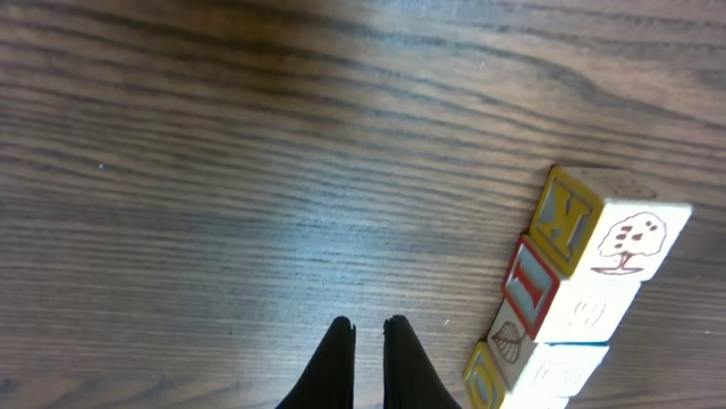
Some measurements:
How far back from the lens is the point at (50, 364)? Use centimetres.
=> 15.5
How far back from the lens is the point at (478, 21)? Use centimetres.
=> 10.8
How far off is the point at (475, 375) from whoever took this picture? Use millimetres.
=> 175
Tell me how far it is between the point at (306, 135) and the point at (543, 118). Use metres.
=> 0.080
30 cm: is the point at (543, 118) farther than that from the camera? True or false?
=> False
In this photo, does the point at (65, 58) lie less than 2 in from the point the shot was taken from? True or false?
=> False
